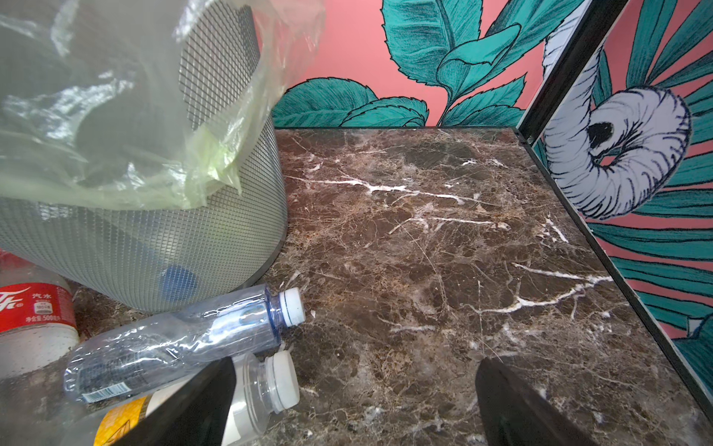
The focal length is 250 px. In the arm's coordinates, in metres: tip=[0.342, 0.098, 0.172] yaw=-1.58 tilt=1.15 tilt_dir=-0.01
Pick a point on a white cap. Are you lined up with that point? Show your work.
White cap: pixel (290, 302)
Spot straight below the gripper: (351, 416)
Offset right in the image ≈ -0.056 m
Offset up in the image ≈ 0.077 m
Image right, in the arm's axes = (cos(yaw), sin(yaw)) = (cos(-1.58), sin(-1.58)) = (-0.009, -1.000)
Image up, in the arm's axes = (-sin(yaw), cos(yaw)) = (1.000, -0.009)
Move = offset right · image right + offset up · image up = -0.056 · (-0.009, -1.000) + 0.077 · (1.000, -0.009) = (0.078, 0.055) m
New position = tip + move = (0.342, 0.098) + (0.078, 0.055) = (0.420, 0.153) m
Length of the move = √(0.078² + 0.055²) = 0.095 m
Lined up (within 0.02 m)? 0.095 ≥ 0.02, so no
